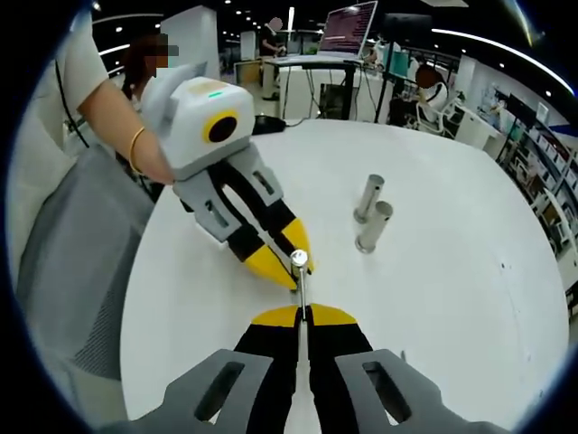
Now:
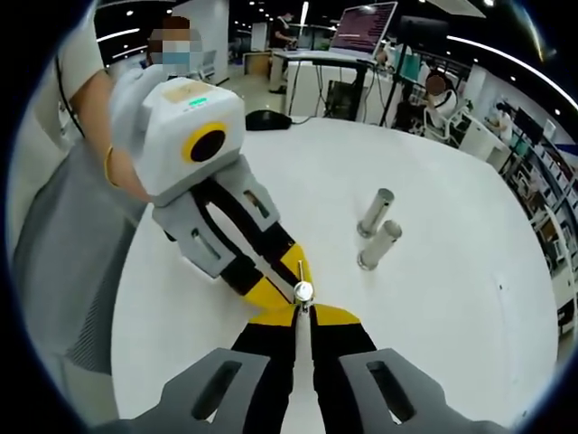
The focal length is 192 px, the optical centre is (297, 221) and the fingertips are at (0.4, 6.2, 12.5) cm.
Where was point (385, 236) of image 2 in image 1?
[378, 215]
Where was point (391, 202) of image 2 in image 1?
[381, 185]
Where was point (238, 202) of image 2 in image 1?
[248, 181]
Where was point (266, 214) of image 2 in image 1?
[272, 192]
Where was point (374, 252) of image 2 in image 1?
[371, 235]
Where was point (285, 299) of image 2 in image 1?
[284, 268]
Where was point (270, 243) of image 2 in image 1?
[273, 217]
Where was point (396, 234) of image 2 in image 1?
[387, 213]
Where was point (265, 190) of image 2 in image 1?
[271, 171]
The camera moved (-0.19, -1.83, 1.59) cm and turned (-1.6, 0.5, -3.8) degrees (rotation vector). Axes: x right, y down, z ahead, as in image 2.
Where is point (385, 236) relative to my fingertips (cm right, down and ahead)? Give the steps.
In image 1: (378, 215)
Lens distortion: small
Without the rotation = (378, 215) rotated by (1.6, -0.5, 3.8) degrees = (376, 215)
Shift in y = 215 − 236 = -21 px
Pixels from centre = 215 − 221 = -6 px
Depth = (focal length × move down − pixels from centre × move ahead) / shift = (192 × (-1.83) − (-6) × 1.59) / (-21) = (-351.36 − (-9.54)) / (-21) = -341.82 / (-21) = 16.3 cm
Right of the camera ≈ 8.0 cm
Down from the camera ≈ 1.4 cm
Offset = (right, down, depth) − fingertips = (8.0, 1.4, 16.3) − (0.4, 6.2, 12.5) = (7.6, -4.8, 3.8) cm
Between the fingers? no
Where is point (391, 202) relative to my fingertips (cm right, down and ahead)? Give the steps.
In image 1: (381, 185)
Lens distortion: small
Without the rotation = (381, 185) rotated by (1.6, -0.5, 3.8) degrees = (382, 185)
Shift in y = 185 − 202 = -17 px
Pixels from centre = 185 − 221 = -36 px
Depth = (focal length × move down − pixels from centre × move ahead) / shift = (192 × (-1.83) − (-36) × 1.59) / (-17) = (-351.36 − (-57.24)) / (-17) = -294.12 / (-17) = 17.3 cm
Right of the camera ≈ 9.2 cm
Down from the camera ≈ -1.9 cm
Offset = (right, down, depth) − fingertips = (9.2, -1.9, 17.3) − (0.4, 6.2, 12.5) = (8.8, -8.1, 4.8) cm
Between the fingers? no
